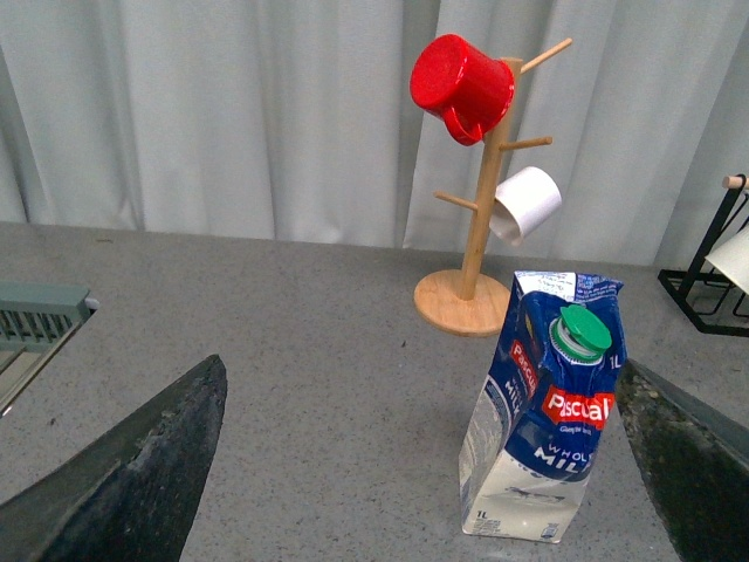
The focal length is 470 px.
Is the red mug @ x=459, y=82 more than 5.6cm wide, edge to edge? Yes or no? yes
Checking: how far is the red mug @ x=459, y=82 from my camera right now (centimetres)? 39.1cm
